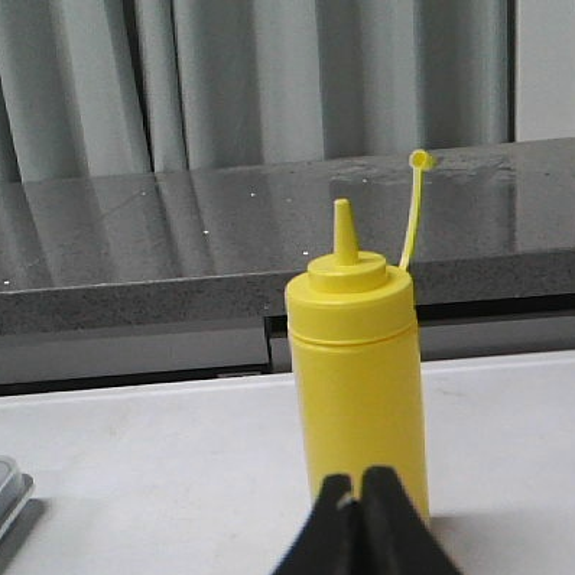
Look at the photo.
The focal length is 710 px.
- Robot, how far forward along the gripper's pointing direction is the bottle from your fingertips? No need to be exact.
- 20 cm
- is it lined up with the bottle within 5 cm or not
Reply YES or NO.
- YES
